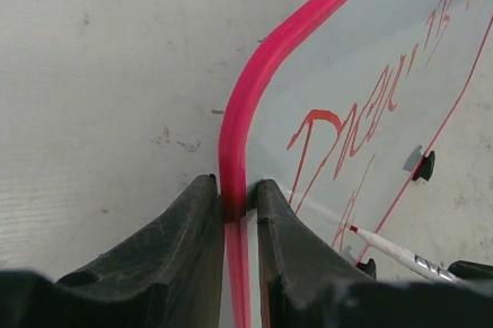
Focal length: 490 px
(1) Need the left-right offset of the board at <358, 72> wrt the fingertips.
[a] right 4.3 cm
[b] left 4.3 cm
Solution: [a]
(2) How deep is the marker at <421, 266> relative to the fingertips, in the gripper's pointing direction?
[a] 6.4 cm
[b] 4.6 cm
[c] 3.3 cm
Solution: [b]
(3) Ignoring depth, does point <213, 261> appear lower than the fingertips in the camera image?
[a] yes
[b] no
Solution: [a]
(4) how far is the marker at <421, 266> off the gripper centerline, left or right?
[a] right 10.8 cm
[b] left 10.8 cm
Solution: [a]
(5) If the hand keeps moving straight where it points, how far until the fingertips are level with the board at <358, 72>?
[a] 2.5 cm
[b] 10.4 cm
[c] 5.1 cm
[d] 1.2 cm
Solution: [c]
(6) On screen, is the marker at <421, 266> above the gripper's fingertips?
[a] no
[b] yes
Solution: [a]
